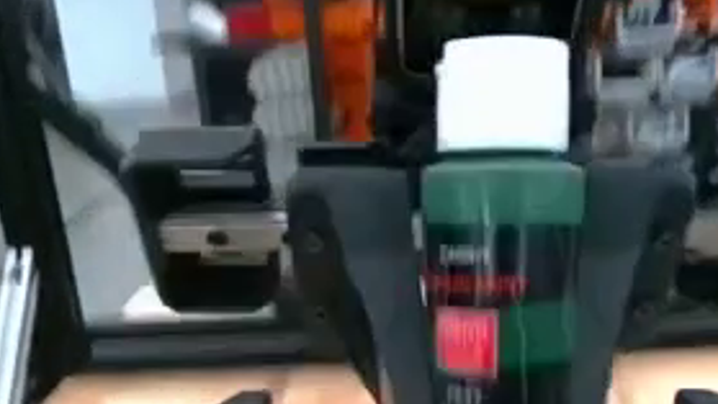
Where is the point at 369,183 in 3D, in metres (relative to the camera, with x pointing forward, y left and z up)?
(0.196, -0.003, 0.004)

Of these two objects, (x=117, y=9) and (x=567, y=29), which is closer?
(x=567, y=29)

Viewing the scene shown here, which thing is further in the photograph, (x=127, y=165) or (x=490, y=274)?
(x=127, y=165)

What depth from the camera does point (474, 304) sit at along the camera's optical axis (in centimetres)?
15.8

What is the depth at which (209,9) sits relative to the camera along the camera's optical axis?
3.960 m

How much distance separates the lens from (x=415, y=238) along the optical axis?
19.3cm

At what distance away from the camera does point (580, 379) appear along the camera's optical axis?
0.543 ft

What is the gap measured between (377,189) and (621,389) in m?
0.435

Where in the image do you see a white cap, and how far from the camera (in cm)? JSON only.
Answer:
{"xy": [503, 96], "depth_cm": 16.3}

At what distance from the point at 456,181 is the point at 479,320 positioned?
2.7 cm

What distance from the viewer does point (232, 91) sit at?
373.0cm

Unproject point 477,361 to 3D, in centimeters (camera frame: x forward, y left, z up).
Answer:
(15.8, -2.3, -3.1)

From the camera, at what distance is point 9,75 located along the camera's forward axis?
596 mm

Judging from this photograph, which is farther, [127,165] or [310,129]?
[310,129]

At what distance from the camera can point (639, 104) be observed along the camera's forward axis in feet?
6.850

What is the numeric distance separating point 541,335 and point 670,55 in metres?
2.107

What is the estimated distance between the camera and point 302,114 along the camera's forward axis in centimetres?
275.5

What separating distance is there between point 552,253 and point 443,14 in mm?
71
